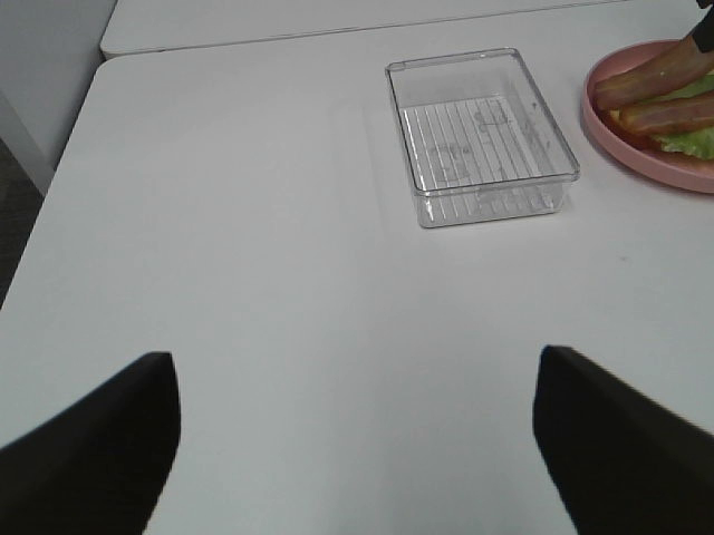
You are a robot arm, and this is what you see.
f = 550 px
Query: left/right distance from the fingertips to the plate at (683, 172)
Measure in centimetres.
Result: Maybe 27.9 centimetres to the right.
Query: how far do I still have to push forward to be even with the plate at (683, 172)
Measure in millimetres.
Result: 350 millimetres along the approach axis.
